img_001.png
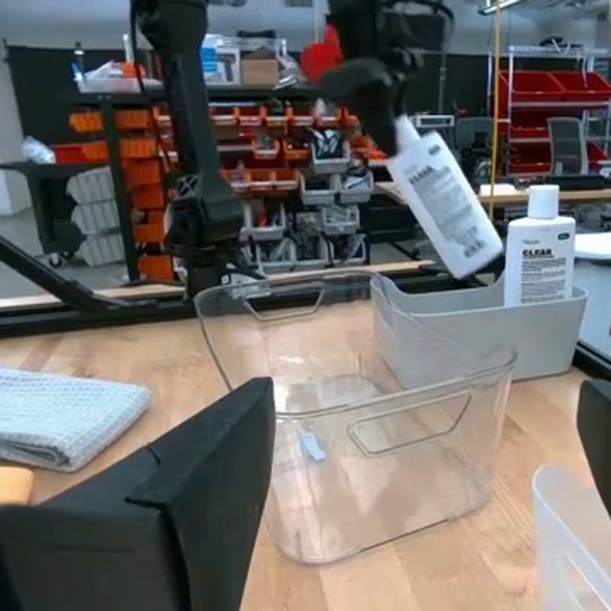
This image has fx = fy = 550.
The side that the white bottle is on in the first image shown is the right.
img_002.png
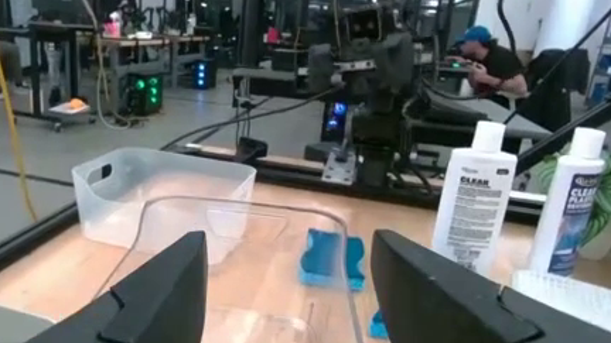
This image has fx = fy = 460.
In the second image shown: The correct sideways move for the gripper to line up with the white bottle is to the right.
